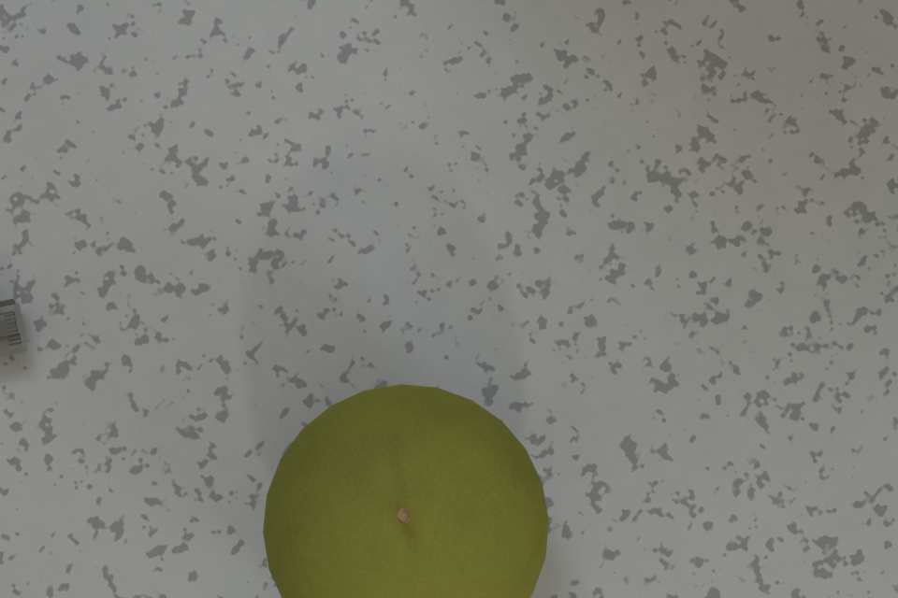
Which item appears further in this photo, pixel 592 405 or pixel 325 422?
pixel 592 405

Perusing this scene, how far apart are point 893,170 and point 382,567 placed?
16.5cm

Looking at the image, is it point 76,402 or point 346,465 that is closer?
point 346,465

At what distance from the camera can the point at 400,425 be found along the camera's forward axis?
43.3cm

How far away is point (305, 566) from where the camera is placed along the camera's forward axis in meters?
0.430

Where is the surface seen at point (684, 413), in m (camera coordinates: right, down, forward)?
(0.055, 0.027, 0.486)

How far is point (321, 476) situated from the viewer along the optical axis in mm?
430

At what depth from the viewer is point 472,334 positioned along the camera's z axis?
48.9cm

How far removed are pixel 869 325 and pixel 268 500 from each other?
0.493ft

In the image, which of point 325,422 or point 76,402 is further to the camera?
point 76,402

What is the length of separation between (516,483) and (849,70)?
5.57 inches

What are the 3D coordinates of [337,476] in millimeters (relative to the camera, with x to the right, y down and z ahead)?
(-23, 37, 429)

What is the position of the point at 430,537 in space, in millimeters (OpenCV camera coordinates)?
(-4, 49, 424)

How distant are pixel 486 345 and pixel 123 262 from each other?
89 mm

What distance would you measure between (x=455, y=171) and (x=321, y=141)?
33 mm

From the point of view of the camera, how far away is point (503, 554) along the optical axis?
0.430m

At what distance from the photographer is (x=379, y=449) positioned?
0.429 m

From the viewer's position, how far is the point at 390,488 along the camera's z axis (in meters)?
0.425

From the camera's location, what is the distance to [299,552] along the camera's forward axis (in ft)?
1.413

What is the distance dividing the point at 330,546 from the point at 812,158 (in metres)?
0.157

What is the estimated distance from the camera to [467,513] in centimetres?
42.6
